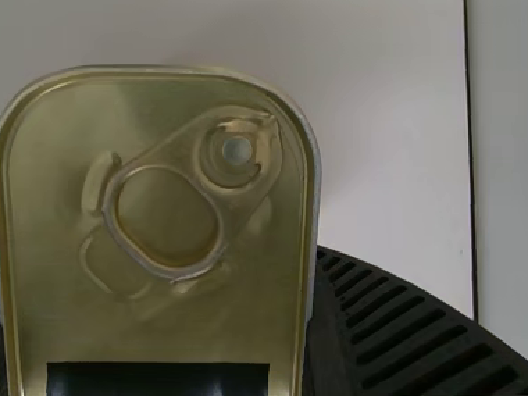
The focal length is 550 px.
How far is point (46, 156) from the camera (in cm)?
8.3
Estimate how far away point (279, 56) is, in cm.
15.2
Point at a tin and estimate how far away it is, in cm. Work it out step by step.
Pixel: (159, 310)
Endpoints: (0, 313), (310, 313)
Size in the image = 310 − 0 = 310 px
Real size ≈ 5.0 cm
Distance from the camera = focal length × real size ÷ size in the image = 550 × 5.0 ÷ 310 = 8.9 cm
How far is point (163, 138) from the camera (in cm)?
8.3
